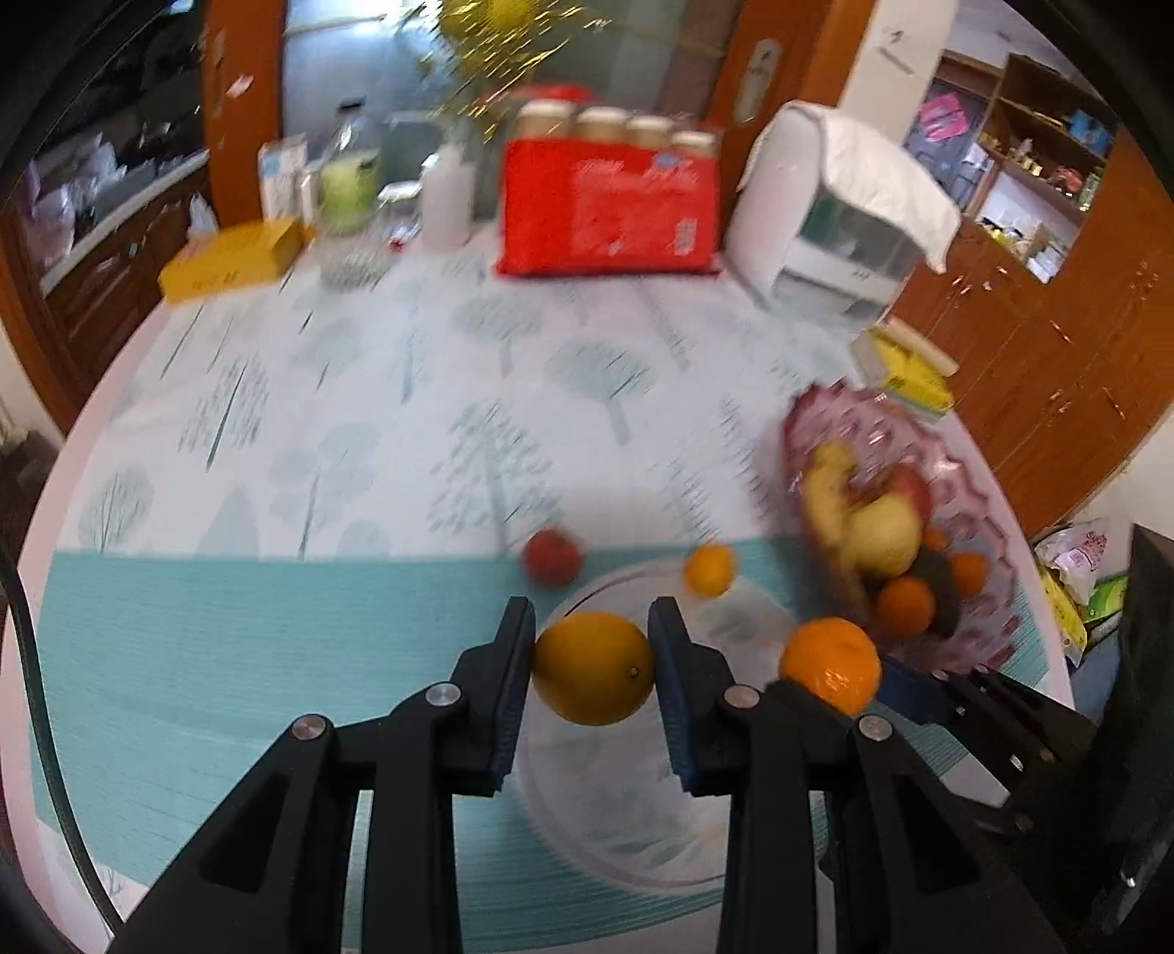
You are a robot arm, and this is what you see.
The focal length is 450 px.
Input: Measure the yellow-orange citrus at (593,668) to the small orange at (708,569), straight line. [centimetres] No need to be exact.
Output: 17 centimetres
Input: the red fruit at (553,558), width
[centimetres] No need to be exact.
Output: 3 centimetres
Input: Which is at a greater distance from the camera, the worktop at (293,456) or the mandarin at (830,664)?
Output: the worktop
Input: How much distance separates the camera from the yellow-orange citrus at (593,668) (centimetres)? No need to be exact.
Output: 10 centimetres
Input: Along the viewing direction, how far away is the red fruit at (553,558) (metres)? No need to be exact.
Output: 0.24 metres
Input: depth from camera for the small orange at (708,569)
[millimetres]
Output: 257 millimetres
